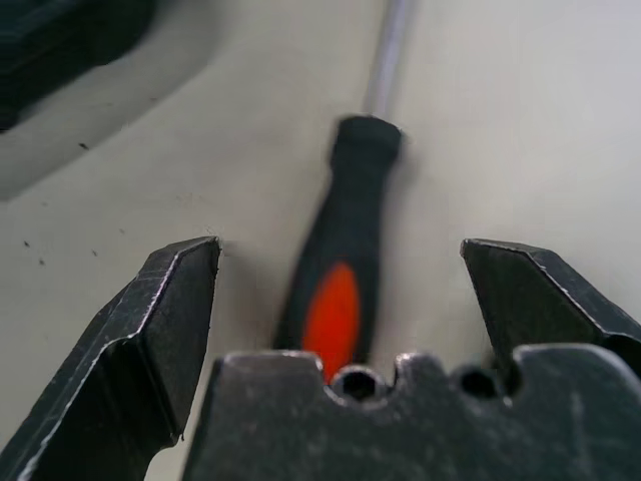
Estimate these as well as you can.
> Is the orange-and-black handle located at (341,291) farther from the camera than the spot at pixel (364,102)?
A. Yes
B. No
B. No
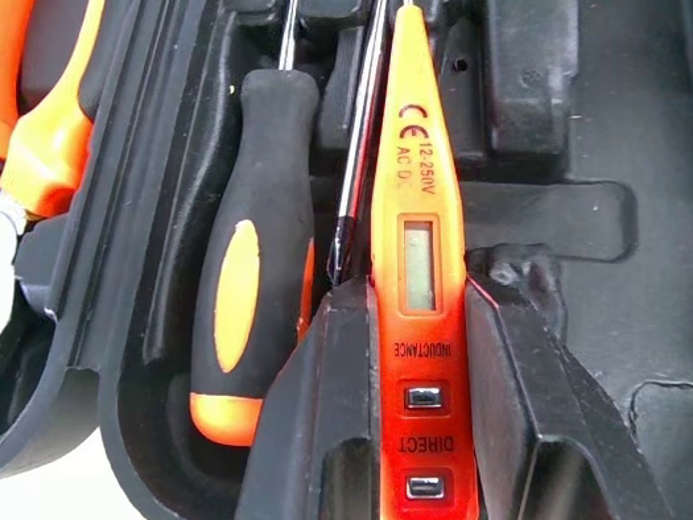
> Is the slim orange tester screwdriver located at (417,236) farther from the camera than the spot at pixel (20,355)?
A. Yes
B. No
B. No
